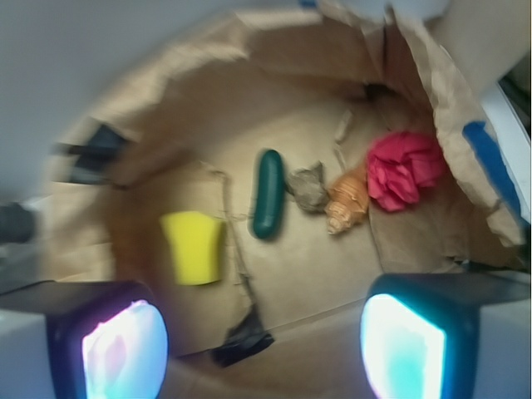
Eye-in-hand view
Judging from the image, the yellow sponge wedge is about 2 in long.
Of the plastic pickle and the rolled-down brown paper bag, the one in front from the camera's view is the rolled-down brown paper bag.
A string stretched from the plastic pickle near [268, 194] to the tan spiral seashell near [347, 201] would measure 2 in.
